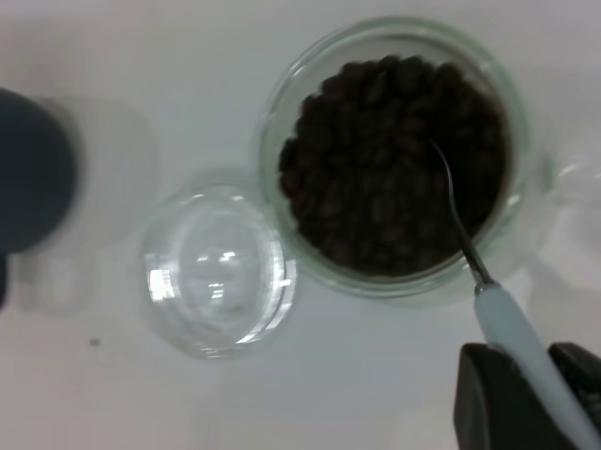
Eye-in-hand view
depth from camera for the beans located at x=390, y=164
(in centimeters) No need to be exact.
19 centimeters
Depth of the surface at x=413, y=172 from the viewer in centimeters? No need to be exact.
19 centimeters
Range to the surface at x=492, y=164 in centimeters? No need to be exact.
18 centimeters
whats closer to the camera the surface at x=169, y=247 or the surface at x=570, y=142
the surface at x=570, y=142
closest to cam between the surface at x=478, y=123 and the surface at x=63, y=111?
the surface at x=478, y=123
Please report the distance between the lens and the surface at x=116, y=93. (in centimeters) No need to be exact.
32 centimeters
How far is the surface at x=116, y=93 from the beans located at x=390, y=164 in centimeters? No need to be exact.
19 centimeters
